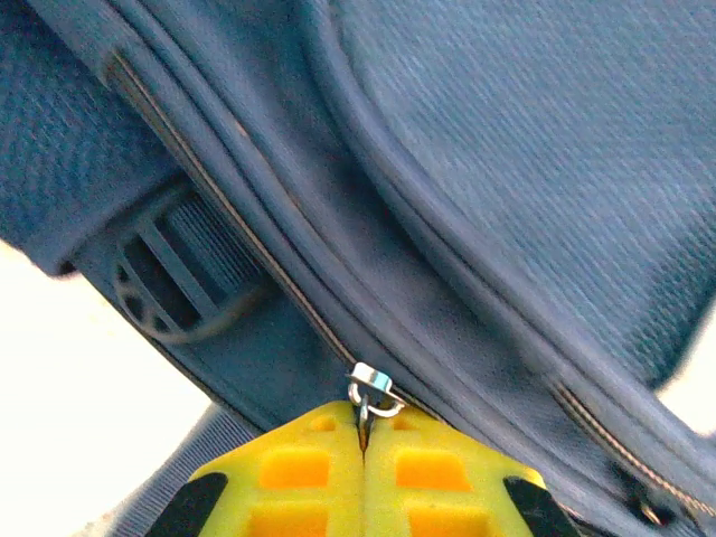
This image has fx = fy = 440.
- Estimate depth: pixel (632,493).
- Roughly 9.5 cm.
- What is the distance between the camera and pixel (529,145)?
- It's 9.6 cm away.
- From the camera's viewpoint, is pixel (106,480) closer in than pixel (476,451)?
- nope
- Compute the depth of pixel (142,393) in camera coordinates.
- 13.8 cm or so.
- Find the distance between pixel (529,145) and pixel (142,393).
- About 13.3 cm, straight-line.
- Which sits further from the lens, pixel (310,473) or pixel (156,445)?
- Farther: pixel (156,445)
